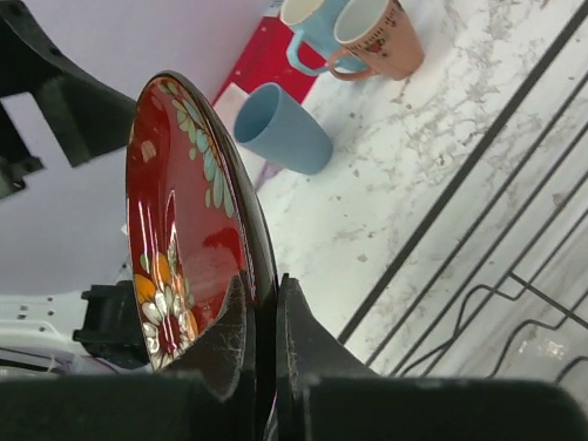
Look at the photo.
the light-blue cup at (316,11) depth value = 0.49 m
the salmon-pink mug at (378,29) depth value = 0.45 m
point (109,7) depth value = 0.68 m
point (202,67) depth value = 0.79 m
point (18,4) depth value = 0.26 m
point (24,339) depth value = 0.48 m
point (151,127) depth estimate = 0.19 m
